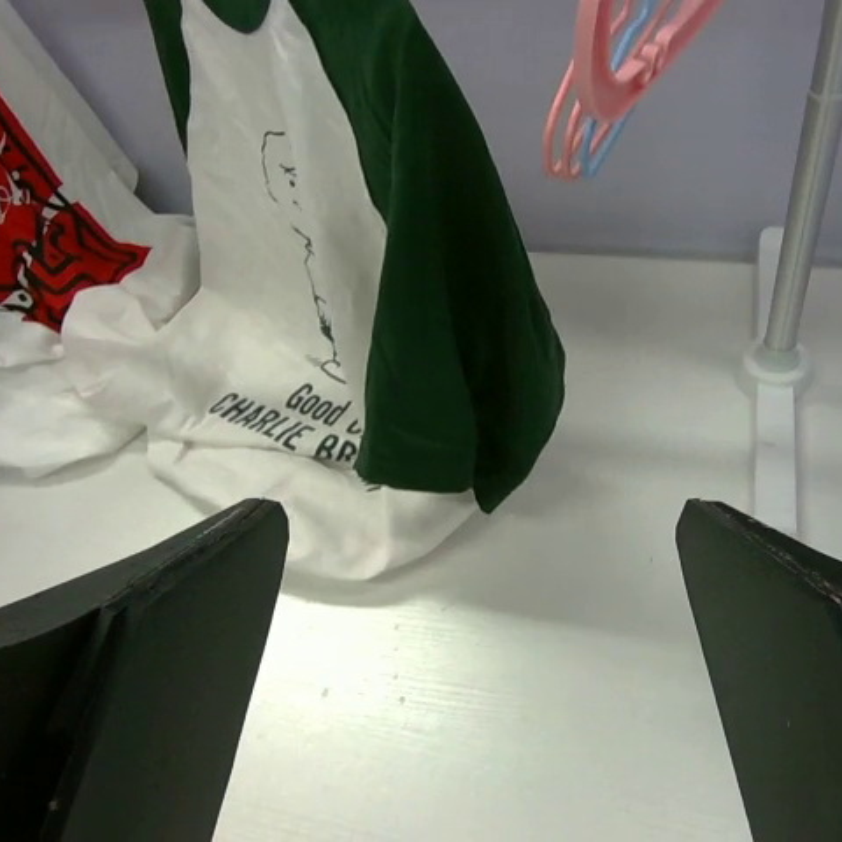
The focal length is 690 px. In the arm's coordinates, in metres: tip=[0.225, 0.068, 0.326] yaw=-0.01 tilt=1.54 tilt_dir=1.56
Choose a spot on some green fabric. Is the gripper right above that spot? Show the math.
Green fabric: at (462, 395)
Where the gripper would land: (541, 806)
Offset right in the image ≈ -0.030 m
Offset up in the image ≈ 0.186 m
Image right, in the arm's axes = (cos(yaw), sin(yaw)) = (cos(-0.01), sin(-0.01)) = (1.000, -0.010)
Image up, in the arm's axes = (-sin(yaw), cos(yaw)) = (0.010, 1.000)
Move = offset right × image right + offset up × image up = -0.030 × (1.000, -0.010) + 0.186 × (0.010, 1.000) = (-0.028, 0.186) m
Target = tip + move = (0.225, 0.068) + (-0.028, 0.186) = (0.197, 0.254) m
Length of the move = √((-0.028)² + 0.186²) = 0.188 m
Lined up (within 0.02 m)? 0.188 ≥ 0.02, so no
